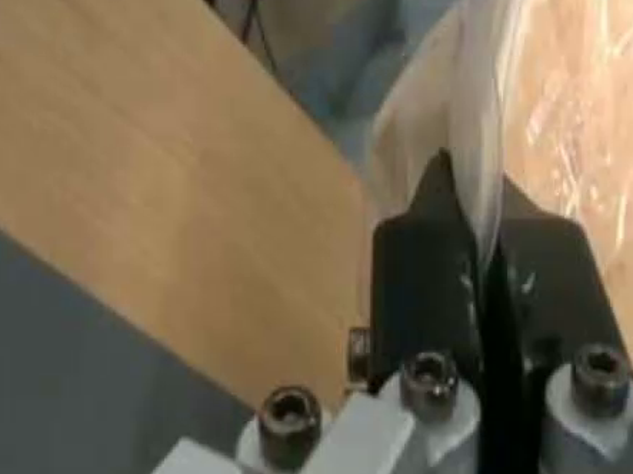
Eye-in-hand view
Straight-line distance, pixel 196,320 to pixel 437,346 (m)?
0.403
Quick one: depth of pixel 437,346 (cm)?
10.2
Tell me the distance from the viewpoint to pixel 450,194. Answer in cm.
13.2
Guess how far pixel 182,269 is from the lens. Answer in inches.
19.6
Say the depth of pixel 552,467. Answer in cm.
9.2
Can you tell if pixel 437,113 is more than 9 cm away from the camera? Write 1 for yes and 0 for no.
1
